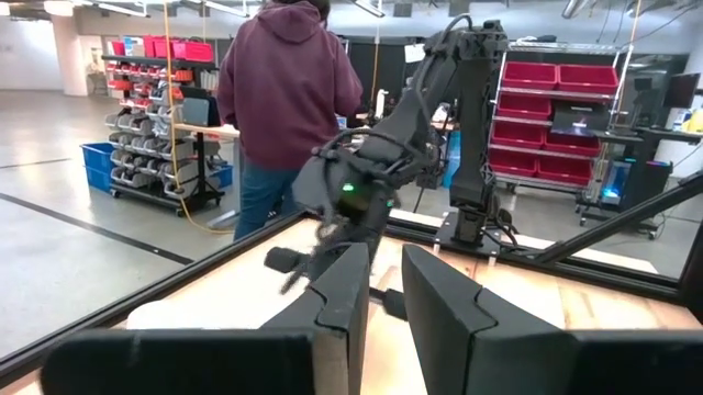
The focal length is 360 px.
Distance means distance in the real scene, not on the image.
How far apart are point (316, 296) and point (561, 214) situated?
4264mm

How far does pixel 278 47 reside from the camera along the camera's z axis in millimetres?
1315

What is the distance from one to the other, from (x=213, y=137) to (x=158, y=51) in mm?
776

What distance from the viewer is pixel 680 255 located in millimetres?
2882

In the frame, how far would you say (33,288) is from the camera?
187.9 cm

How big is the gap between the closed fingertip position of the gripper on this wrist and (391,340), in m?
0.375

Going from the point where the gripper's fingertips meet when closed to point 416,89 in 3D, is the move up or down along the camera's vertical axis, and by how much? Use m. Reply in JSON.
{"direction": "up", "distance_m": 0.168}

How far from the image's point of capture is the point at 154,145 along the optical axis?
2901mm

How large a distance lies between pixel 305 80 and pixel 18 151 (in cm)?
458.2

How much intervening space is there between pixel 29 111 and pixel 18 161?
1878mm

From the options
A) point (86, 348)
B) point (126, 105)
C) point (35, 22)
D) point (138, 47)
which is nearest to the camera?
point (86, 348)

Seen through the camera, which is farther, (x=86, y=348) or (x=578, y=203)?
(x=578, y=203)

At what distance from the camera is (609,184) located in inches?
140.25

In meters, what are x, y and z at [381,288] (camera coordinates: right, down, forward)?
(0.043, 0.139, 0.566)

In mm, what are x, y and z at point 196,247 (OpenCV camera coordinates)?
(-1114, 328, 2493)

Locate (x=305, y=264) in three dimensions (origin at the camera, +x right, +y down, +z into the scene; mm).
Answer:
(-59, 77, 429)

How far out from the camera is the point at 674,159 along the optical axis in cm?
313.7

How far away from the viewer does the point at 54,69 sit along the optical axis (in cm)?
502.9

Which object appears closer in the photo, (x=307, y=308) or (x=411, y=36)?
(x=307, y=308)

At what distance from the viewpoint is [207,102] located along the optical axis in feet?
8.284

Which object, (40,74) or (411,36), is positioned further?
(40,74)

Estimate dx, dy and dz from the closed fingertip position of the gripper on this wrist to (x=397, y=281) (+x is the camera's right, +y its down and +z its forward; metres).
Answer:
(0.060, 0.114, 0.479)

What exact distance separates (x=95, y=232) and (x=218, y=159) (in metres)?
1.150

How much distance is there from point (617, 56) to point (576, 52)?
37.5 centimetres

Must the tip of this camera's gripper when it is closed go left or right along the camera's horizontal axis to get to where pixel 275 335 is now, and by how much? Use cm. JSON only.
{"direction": "left", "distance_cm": 1.8}

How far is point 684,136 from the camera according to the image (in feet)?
9.424

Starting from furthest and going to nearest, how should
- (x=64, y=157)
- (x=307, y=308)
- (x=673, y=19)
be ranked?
(x=64, y=157)
(x=673, y=19)
(x=307, y=308)
